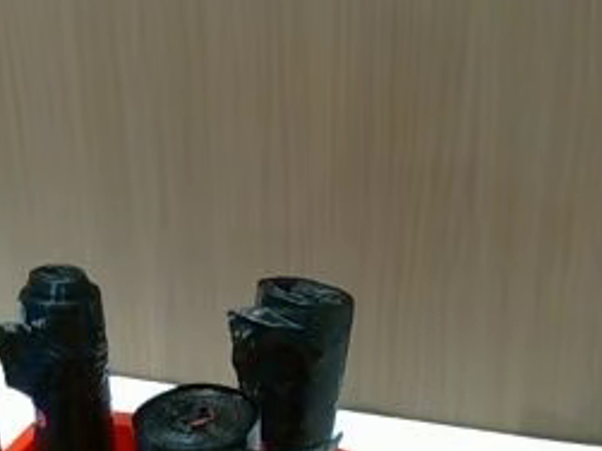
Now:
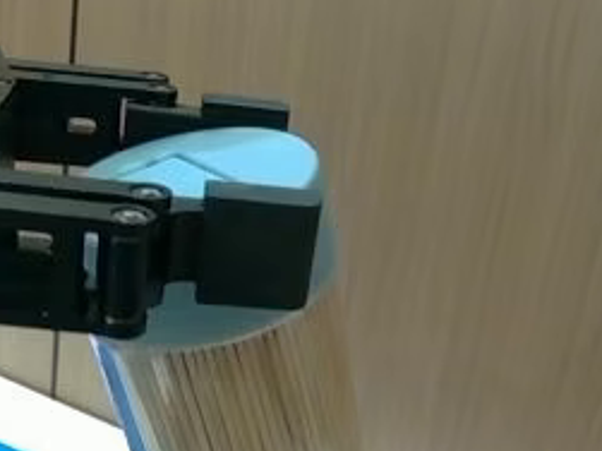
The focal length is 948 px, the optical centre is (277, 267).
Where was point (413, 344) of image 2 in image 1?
[231, 200]
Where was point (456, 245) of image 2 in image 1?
[249, 96]
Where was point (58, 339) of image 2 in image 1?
out of view
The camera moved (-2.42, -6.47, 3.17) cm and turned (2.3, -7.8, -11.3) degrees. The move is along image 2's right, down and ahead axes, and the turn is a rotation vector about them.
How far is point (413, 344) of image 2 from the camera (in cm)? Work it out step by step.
Match in image 1: (231, 200)
Lens distortion: small
Without the rotation = (231, 200) rotated by (-2.3, 7.8, 11.3) degrees = (370, 243)
Disparity in y = 243 - 344 = -101 px
Pixels from centre = 243 - 267 = -24 px
Depth = (focal length × move down - pixels from centre × move ahead) / disparity = (948 × (-6.47) - (-24) × 3.17) / (-101) = (-6133.56 - (-76.08)) / (-101) = -6057.48 / (-101) = 60.0 cm
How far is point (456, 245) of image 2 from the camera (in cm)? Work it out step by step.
Match in image 1: (249, 96)
Lens distortion: small
Without the rotation = (249, 96) rotated by (-2.3, 7.8, 11.3) degrees = (408, 144)
Disparity in y = 144 - 245 = -101 px
Pixels from centre = 144 - 267 = -123 px
Depth = (focal length × move down - pixels from centre × move ahead) / disparity = (948 × (-6.47) - (-123) × 3.17) / (-101) = (-6133.56 - (-389.91)) / (-101) = -5743.65 / (-101) = 56.9 cm
